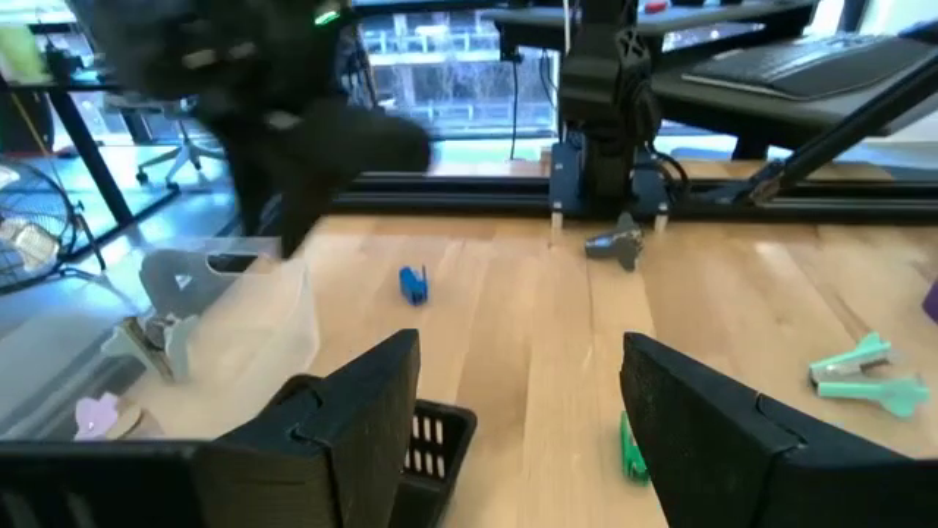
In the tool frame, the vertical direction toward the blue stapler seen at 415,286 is down.
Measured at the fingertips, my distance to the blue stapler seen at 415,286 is 30.9 cm.
